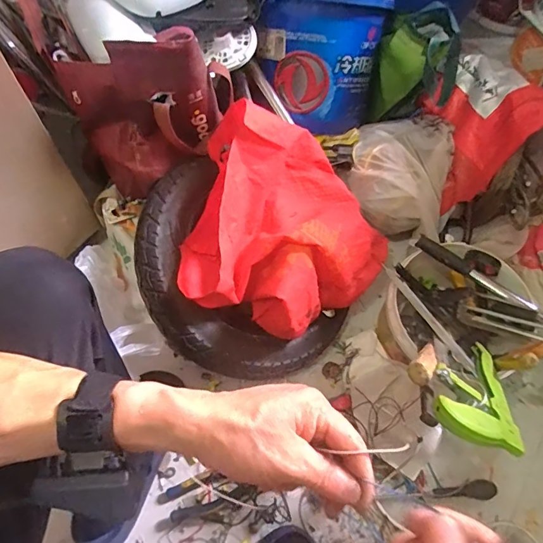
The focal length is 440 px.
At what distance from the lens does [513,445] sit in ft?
1.546

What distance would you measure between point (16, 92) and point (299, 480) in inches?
22.83

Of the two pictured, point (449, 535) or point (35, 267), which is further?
point (35, 267)

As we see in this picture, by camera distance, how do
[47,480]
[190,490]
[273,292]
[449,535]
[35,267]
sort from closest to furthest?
1. [449,535]
2. [47,480]
3. [35,267]
4. [273,292]
5. [190,490]

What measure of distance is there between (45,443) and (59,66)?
0.535 metres

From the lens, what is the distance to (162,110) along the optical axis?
62.6 centimetres

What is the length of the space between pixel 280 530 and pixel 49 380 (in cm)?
51.2

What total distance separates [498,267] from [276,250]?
38.1 cm

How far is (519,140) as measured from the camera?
723mm

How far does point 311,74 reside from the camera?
0.799 metres

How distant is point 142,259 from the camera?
636 mm

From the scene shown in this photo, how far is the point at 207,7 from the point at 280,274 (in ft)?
1.562

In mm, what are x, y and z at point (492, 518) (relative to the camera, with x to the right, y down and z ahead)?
(354, 395, 699)

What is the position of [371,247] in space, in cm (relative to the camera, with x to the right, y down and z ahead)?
(16.3, -3.9, 71.1)

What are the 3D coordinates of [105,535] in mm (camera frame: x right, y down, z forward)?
(-246, 392, 647)

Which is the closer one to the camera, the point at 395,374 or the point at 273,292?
the point at 273,292

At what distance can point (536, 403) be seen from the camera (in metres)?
0.779

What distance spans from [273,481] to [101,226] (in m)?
0.682

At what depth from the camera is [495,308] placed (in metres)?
0.707

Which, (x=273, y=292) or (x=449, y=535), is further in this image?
(x=273, y=292)

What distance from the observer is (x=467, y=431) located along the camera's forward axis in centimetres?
45.8

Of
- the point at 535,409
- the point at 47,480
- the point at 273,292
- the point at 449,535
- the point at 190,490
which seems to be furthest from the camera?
the point at 535,409

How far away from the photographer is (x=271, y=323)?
2.066ft
